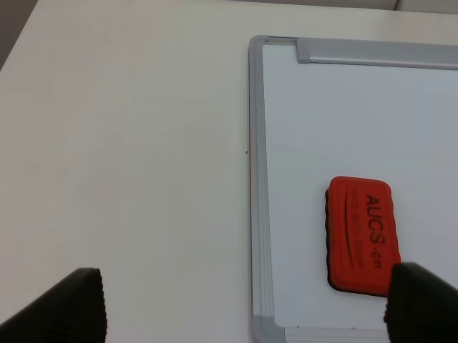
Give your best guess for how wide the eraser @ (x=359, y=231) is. Just about 6.1 cm.
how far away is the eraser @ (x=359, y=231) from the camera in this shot It's about 38.5 cm away.
